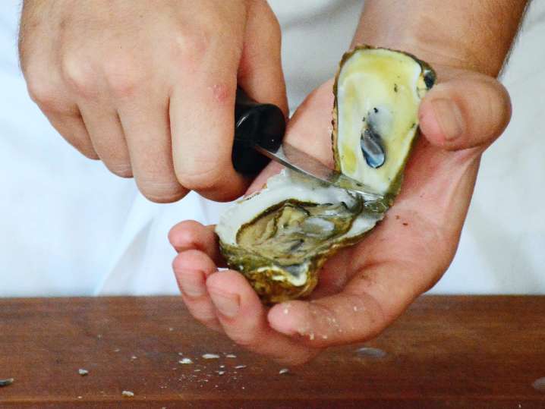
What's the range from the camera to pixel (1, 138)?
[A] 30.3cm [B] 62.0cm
B
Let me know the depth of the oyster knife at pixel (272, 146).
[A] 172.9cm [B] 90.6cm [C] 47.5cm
C
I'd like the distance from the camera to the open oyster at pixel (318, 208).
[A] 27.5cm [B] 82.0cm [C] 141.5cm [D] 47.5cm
D
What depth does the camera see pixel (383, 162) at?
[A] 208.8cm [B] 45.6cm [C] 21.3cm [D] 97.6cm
B
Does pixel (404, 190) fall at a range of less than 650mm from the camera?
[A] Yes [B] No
A
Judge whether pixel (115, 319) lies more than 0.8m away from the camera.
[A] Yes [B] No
B
